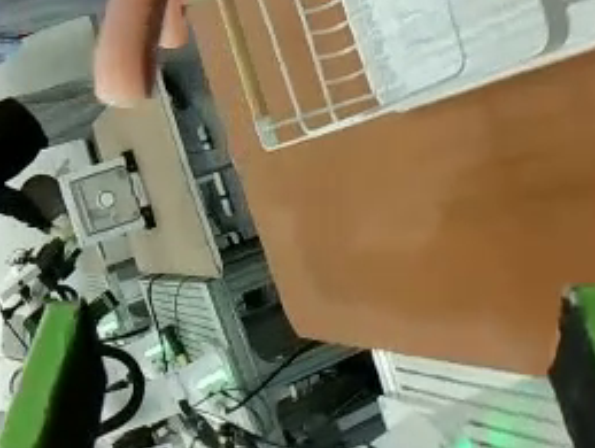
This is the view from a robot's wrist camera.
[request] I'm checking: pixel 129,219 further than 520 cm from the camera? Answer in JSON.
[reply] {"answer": false}
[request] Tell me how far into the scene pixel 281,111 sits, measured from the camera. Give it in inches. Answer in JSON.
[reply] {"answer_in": 42.3}
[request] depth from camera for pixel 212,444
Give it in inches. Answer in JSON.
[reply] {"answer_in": 97.9}
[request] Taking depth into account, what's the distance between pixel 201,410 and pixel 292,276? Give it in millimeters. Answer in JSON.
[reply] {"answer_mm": 1048}
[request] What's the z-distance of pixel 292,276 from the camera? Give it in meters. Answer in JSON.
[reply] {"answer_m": 1.233}
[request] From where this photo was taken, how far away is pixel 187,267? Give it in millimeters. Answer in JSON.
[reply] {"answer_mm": 2326}
